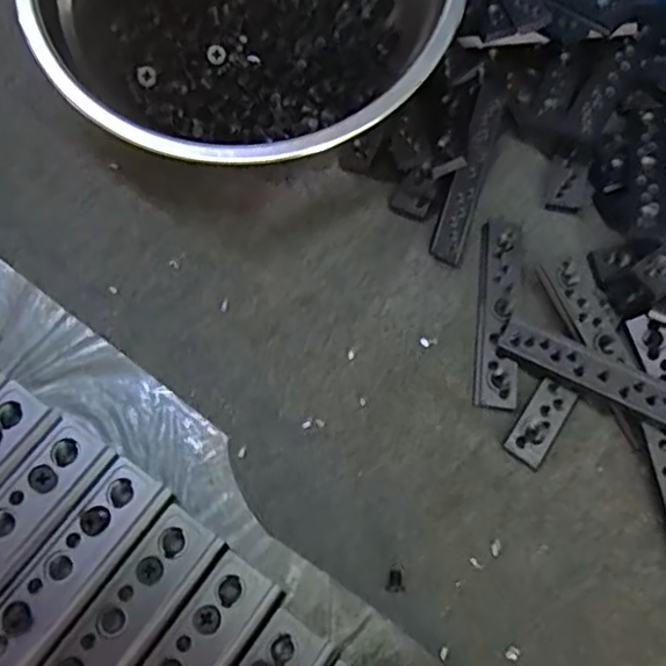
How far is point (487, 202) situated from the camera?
13.19 inches

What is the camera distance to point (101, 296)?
1.024 ft

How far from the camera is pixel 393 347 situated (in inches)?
12.38

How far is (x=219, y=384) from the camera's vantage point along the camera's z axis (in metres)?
0.305

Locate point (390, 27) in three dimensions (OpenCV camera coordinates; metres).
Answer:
(0.029, -0.154, 0.343)

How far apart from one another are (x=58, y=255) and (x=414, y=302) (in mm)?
164

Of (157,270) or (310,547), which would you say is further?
(157,270)

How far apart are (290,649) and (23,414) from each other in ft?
0.455

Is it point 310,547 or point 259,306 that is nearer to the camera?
point 310,547

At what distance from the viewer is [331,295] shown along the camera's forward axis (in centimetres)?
32.1

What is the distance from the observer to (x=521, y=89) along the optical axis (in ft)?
1.157

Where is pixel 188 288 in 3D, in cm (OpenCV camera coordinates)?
(-6.5, -2.1, 31.6)

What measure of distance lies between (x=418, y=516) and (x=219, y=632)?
3.43 inches

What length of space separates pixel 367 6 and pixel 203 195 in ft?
0.429

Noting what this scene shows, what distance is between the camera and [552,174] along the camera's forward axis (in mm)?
345

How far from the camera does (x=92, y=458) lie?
285 millimetres

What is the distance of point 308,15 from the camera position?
1.152 ft

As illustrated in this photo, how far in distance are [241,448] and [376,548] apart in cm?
6.8

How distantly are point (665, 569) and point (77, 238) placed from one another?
29.1cm

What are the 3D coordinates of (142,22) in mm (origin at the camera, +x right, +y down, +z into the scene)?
(-96, -156, 342)
